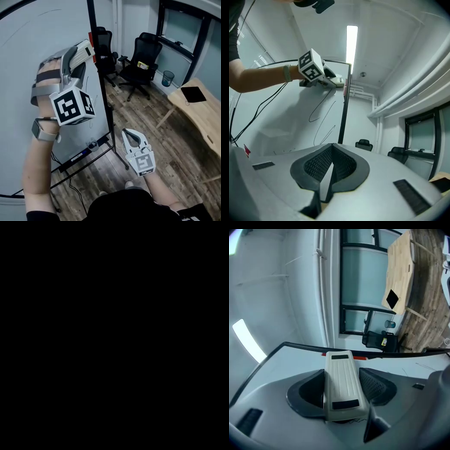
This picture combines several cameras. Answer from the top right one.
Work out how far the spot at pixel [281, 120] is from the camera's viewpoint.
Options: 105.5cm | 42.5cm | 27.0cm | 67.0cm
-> 27.0cm
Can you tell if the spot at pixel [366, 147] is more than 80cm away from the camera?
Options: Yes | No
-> Yes
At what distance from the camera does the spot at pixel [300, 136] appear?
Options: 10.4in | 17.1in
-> 10.4in
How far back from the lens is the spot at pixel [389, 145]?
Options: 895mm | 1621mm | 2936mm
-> 1621mm
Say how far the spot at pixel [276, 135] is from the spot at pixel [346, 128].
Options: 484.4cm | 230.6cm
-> 230.6cm
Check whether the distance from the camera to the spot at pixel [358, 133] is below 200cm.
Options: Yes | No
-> No
